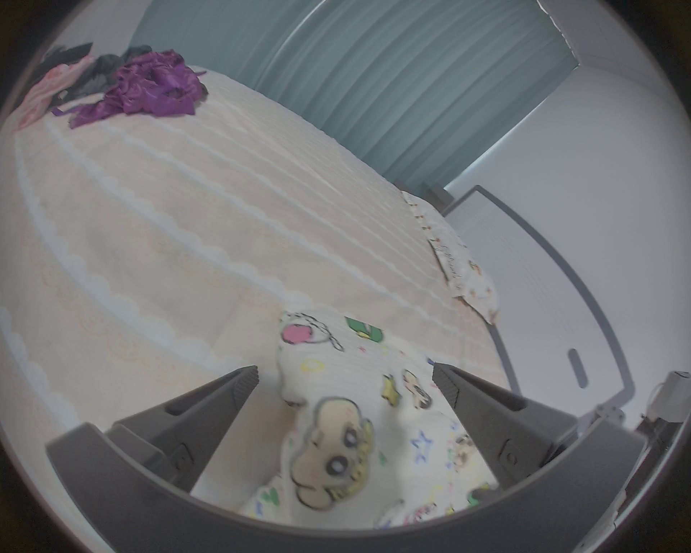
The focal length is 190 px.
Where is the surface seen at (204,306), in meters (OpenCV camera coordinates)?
(-0.098, 0.021, 0.112)

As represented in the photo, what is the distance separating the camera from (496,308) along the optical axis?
2.156 feet

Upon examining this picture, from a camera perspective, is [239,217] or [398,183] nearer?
[239,217]

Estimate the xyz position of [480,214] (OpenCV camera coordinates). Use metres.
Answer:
(0.864, -0.393, 0.987)

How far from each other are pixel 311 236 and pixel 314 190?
141 millimetres

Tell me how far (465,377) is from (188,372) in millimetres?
148

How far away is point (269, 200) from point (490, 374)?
0.66 m

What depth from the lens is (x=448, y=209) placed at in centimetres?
124.9

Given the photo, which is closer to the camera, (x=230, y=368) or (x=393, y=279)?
(x=230, y=368)

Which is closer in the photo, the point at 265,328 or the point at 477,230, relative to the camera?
the point at 265,328

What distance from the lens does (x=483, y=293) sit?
58.6cm

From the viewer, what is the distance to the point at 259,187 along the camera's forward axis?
0.747 ft

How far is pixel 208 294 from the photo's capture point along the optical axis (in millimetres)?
119

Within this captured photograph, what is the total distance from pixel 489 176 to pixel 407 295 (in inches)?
55.29

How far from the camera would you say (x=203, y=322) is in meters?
0.11

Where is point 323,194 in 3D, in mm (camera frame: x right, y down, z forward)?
(-40, -158, 340)

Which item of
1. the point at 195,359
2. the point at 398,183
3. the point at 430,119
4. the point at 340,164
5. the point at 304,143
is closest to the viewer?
the point at 195,359

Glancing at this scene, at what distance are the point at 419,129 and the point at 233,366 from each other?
1.65m

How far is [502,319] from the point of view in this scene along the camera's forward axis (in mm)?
660

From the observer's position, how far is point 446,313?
1.302 feet

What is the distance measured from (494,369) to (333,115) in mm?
1626

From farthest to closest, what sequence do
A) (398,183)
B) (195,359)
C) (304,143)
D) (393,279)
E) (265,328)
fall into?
(398,183) → (304,143) → (393,279) → (265,328) → (195,359)

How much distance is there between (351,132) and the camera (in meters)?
1.13
